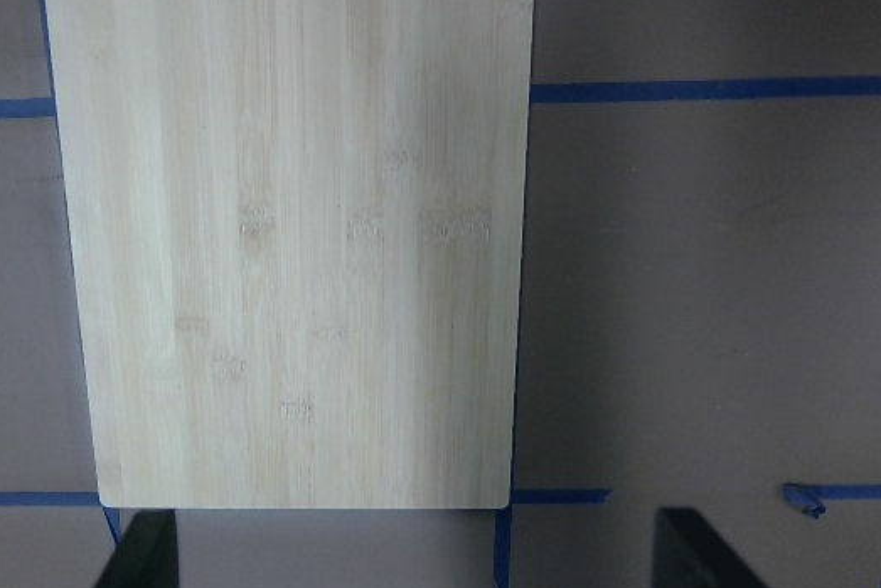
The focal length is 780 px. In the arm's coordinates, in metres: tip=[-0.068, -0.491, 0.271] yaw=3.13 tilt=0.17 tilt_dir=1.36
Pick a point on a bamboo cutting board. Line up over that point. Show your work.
Bamboo cutting board: at (293, 86)
Where the gripper would land: (387, 227)
Error right in the image ≈ -0.047 m
Error up in the image ≈ 0.073 m
Image right, in the arm's axes = (cos(yaw), sin(yaw)) = (cos(3.13), sin(3.13)) = (-1.000, 0.012)
Image up, in the arm's axes = (-sin(yaw), cos(yaw)) = (-0.012, -1.000)
Move = error right * image right + error up * image up = -0.047 * (-1.000, 0.012) + 0.073 * (-0.012, -1.000) = (0.046, -0.074) m
Goal = tip + move = (-0.068, -0.491) + (0.046, -0.074) = (-0.022, -0.565) m
Length of the move = sqrt(0.046^2 + (-0.074)^2) = 0.087 m
Lined up to begin with (within 0.02 m)? 0.087 >= 0.02, so no
